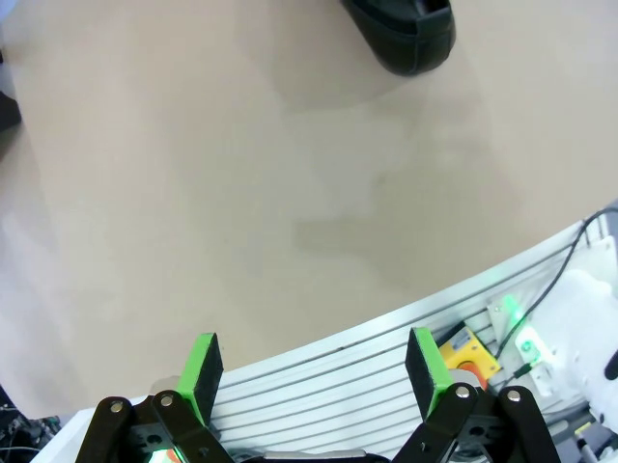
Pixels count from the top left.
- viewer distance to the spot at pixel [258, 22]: 27.4 centimetres
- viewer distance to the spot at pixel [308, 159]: 30.2 centimetres
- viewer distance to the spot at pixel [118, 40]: 29.0 centimetres
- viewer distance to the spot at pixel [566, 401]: 45.7 centimetres
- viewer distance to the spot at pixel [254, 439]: 57.0 centimetres
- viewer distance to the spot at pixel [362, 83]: 27.9 centimetres
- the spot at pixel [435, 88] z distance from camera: 27.2 centimetres
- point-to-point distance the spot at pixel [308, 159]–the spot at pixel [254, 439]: 52.5 centimetres
